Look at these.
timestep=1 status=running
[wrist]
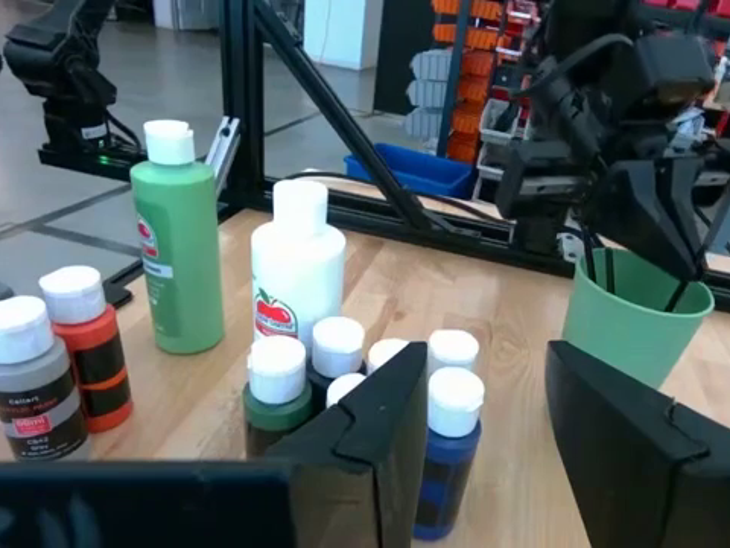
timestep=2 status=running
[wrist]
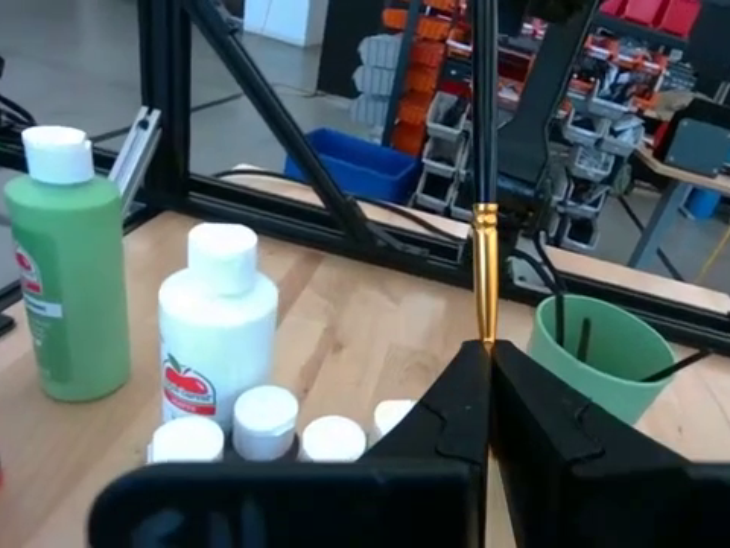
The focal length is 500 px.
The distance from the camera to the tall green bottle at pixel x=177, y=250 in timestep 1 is 32.5 cm.
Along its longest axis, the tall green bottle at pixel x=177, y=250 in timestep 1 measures 16.5 cm.
